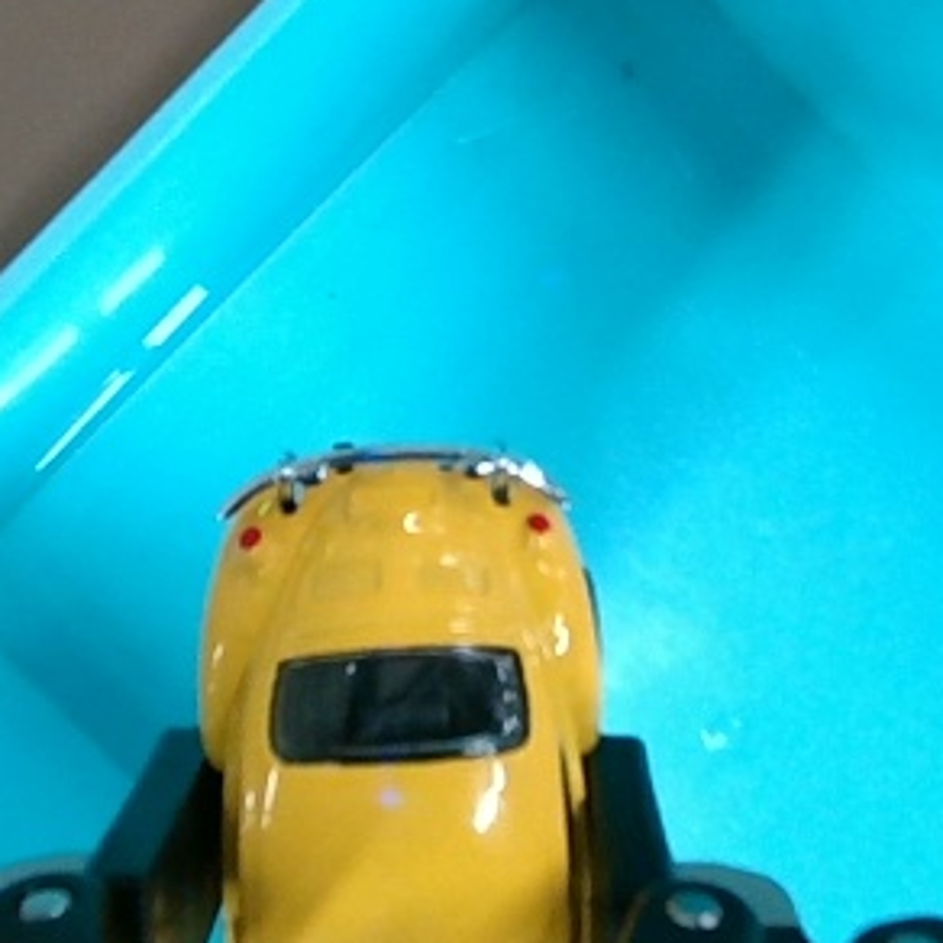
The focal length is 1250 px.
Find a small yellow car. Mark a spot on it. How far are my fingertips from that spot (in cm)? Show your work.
Where the fingertips would meet: at (410, 805), depth ≈ 16.4 cm
Small yellow car: at (402, 634), depth ≈ 13.6 cm
Forward = object depth - fingertip depth = 13.6 - 16.4 = -2.8 cm
Right of the fingertips ≈ 0.1 cm
Down from the fingertips ≈ -2.9 cm
Straight-line distance = sqrt(forward^2 + right^2 + down^2) = sqrt((-2.8)^2 + 0.1^2 + (-2.9)^2) = 4.0 cm
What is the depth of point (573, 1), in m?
0.28
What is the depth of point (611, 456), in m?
0.28
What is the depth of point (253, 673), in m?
0.14
